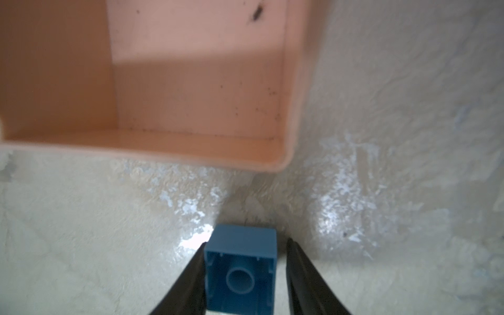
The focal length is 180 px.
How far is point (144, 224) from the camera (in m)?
0.109
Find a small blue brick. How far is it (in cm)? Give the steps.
Position in the image: (240, 248)
Opposite edges: (205, 267), (275, 272)
Apparent size = sqrt((275 - 205)^2 + (272 - 267)^2) = 70 px
Real size: about 3.1 cm
Distance = focal length * real size / apparent size = 180 * 3.1 / 70 = 8.0 cm
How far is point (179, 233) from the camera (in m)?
0.108
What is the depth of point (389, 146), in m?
0.085
